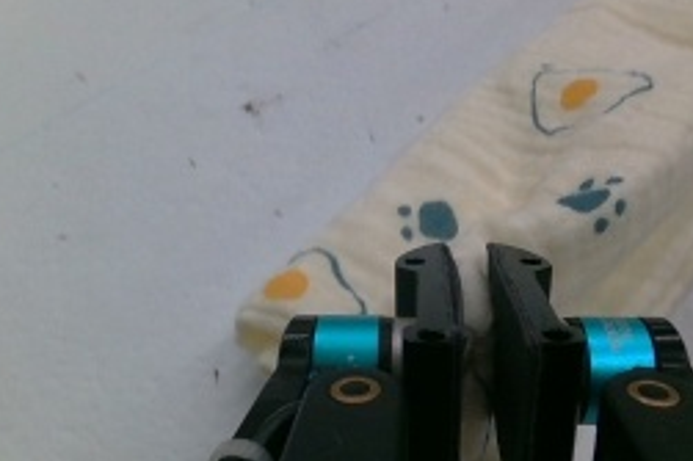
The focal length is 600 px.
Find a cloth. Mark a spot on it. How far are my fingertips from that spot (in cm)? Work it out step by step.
Where the fingertips would meet: pixel (460, 307), depth ≈ 11.4 cm
Cloth: pixel (597, 161), depth ≈ 13.5 cm
Ahead = object depth - fingertip depth = 13.5 - 11.4 = 2.1 cm
Right of the fingertips ≈ 3.3 cm
Down from the fingertips ≈ -3.1 cm
Straight-line distance = √(ahead² + right² + down²) = √(2.1² + 3.3² + (-3.1)²) = 5.0 cm
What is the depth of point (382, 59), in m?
0.202
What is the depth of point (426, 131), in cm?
18.2
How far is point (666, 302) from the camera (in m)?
0.141
